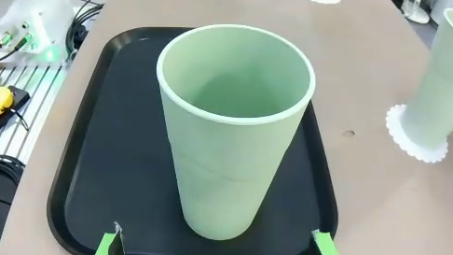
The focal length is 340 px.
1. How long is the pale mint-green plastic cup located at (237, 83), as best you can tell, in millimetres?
About 130 millimetres
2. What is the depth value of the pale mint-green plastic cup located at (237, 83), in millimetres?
About 234 millimetres
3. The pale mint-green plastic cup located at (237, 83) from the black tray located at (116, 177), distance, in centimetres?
About 15.7 centimetres
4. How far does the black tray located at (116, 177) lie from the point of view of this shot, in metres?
About 0.319 metres
